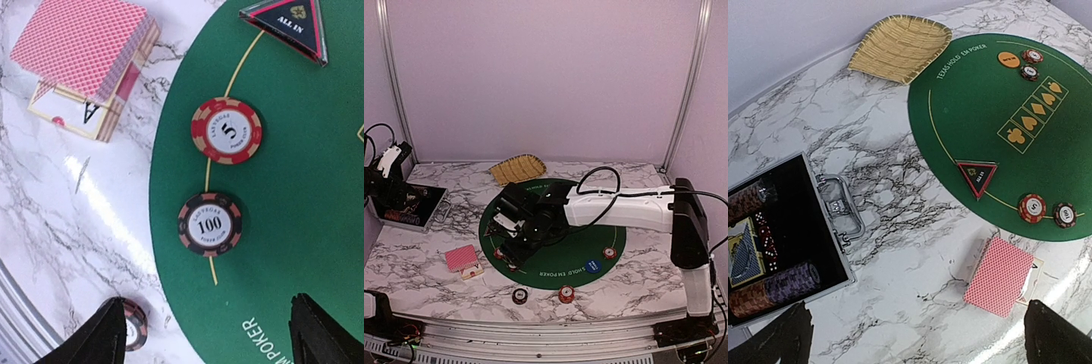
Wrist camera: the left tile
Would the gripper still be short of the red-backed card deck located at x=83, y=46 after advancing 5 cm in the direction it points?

yes

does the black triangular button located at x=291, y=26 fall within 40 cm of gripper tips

yes

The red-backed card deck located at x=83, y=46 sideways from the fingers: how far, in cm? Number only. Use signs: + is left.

7.5

